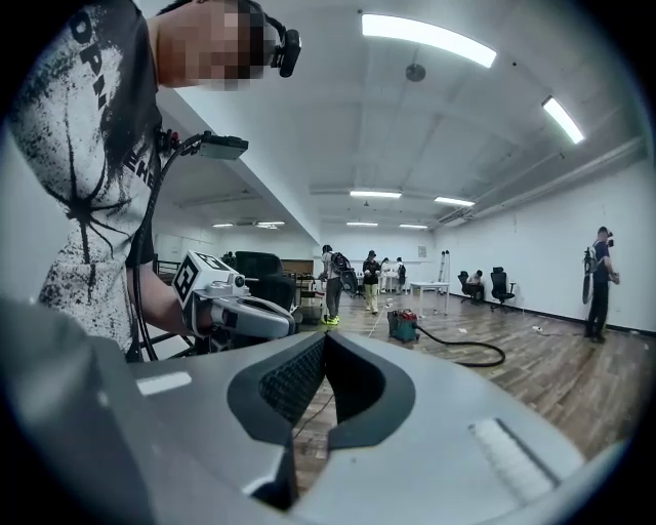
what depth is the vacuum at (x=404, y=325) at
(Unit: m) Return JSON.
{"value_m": 2.05}
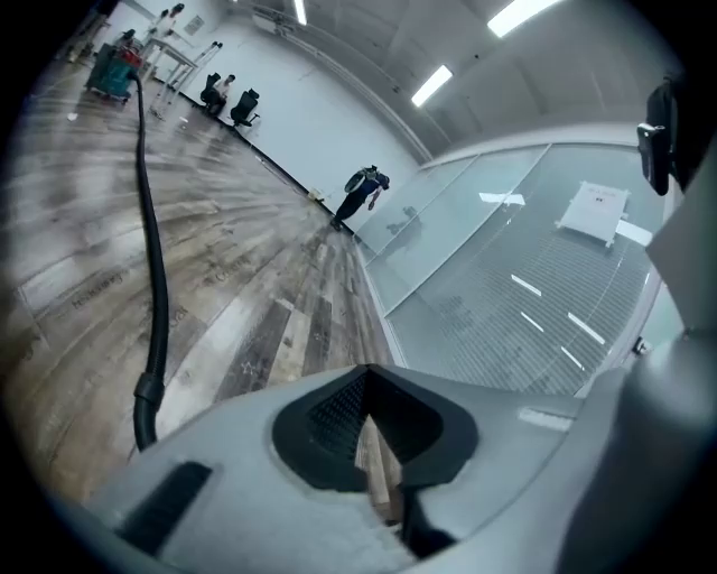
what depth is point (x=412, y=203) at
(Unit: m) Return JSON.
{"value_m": 2.50}
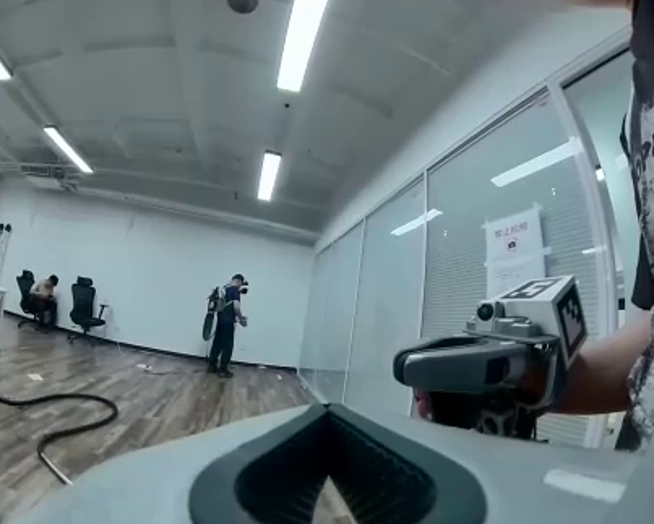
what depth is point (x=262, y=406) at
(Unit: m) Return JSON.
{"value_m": 2.50}
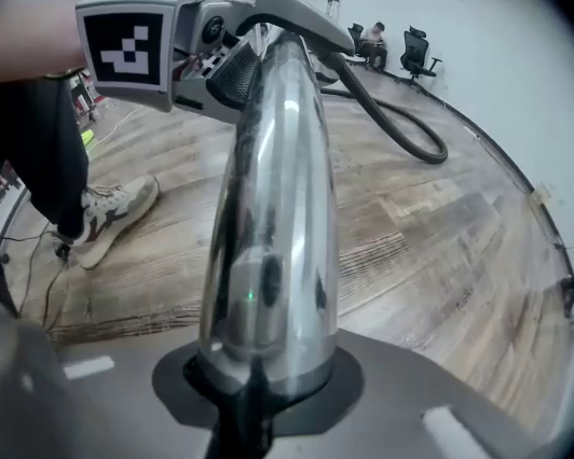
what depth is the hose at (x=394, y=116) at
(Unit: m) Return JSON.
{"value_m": 0.78}
